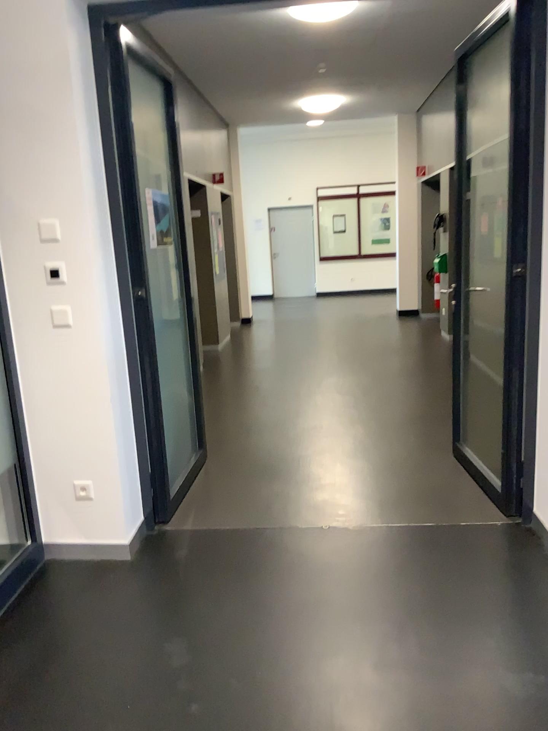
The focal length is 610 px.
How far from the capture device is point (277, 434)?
4.46m

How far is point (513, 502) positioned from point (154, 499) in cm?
179

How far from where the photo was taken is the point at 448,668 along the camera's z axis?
2018mm

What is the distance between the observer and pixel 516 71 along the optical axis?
2.64m

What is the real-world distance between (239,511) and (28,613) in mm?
1171

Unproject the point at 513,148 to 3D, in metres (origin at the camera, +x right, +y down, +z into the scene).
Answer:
(1.06, -0.96, 2.72)

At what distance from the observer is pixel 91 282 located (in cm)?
259

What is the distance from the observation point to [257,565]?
8.89ft

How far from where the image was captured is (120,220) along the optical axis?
110 inches

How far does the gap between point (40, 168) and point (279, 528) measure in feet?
6.50

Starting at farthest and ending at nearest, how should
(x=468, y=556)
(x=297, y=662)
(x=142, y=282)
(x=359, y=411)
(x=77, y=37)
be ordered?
(x=359, y=411), (x=142, y=282), (x=468, y=556), (x=77, y=37), (x=297, y=662)

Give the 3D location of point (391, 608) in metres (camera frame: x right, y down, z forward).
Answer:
(0.45, 0.94, 2.34)

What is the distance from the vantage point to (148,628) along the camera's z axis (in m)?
2.32

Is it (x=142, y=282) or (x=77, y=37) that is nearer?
(x=77, y=37)

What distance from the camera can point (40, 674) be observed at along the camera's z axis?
2.12 meters

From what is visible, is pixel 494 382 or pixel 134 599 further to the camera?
pixel 494 382

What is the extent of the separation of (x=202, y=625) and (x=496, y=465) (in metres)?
1.79

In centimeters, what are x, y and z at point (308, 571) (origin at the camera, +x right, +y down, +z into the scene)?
(14, 90, 264)

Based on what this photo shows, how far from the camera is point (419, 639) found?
216 cm

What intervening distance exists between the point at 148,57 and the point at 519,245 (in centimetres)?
206

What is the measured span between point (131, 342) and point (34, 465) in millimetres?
713

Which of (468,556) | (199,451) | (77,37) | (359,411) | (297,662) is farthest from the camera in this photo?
(359,411)
